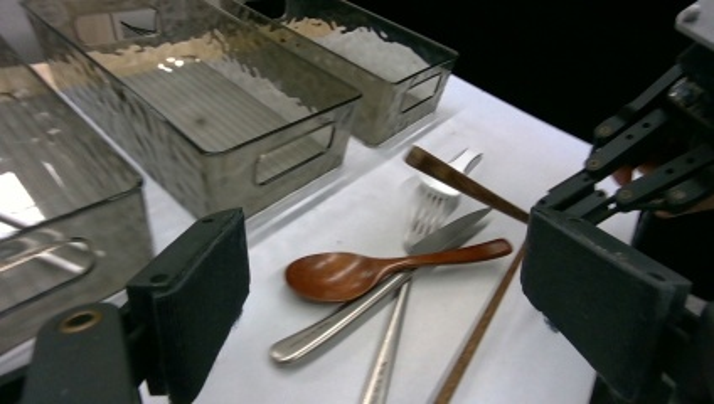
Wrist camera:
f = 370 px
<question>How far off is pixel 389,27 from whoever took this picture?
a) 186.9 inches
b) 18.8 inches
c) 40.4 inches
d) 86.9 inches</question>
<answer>b</answer>
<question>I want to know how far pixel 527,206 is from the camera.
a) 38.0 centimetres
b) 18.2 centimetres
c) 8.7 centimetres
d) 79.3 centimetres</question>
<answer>a</answer>
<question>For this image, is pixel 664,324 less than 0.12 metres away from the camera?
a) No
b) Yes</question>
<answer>b</answer>
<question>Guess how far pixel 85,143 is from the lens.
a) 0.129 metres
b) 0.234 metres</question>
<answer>b</answer>
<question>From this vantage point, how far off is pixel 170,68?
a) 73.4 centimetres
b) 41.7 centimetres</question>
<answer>b</answer>
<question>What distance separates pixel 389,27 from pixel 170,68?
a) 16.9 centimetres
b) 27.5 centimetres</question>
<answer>b</answer>
